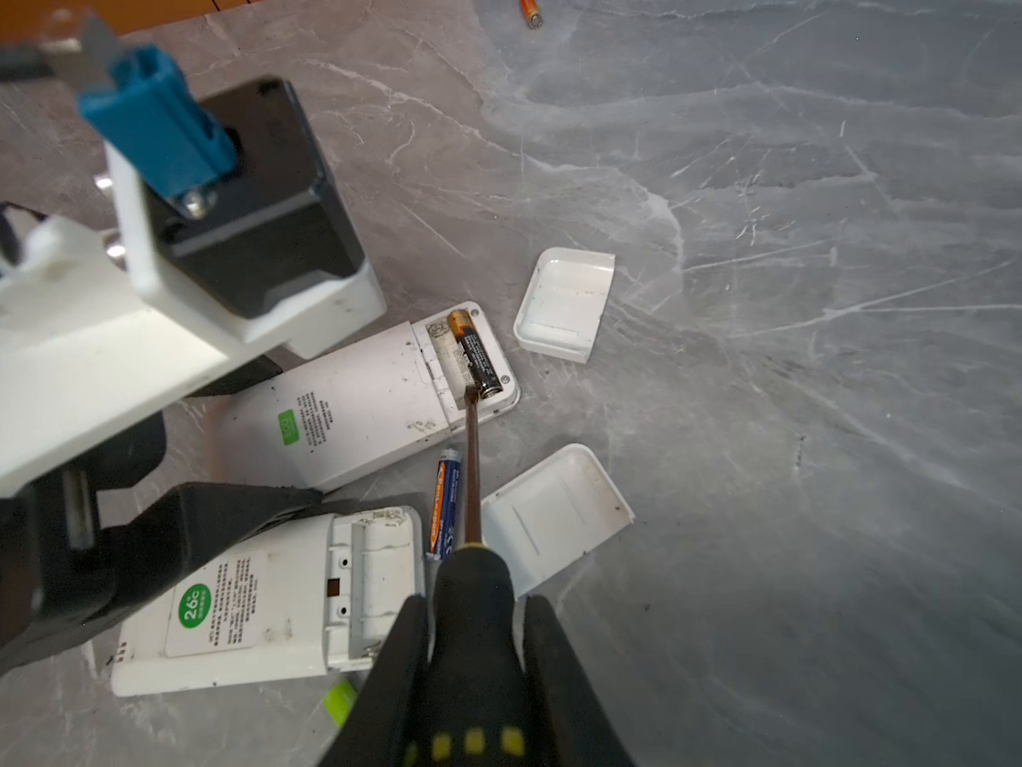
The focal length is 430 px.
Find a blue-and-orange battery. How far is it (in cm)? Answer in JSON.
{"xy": [450, 459], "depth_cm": 18.9}
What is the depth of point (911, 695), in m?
0.134
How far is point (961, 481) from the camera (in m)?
0.154
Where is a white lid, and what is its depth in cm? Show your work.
Pixel: (570, 283)
Endpoints: (548, 354), (578, 249)
Span in pixels = sqrt((578 - 548)**2 + (354 - 249)**2) = 109 px
Physical span ~ 5.4 cm
Distance from the camera = focal length * physical span / span in pixels = 430 * 5.4 / 109 = 21.3 cm
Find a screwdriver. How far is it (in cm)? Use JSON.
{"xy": [472, 704], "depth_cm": 6.5}
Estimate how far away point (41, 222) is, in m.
0.075
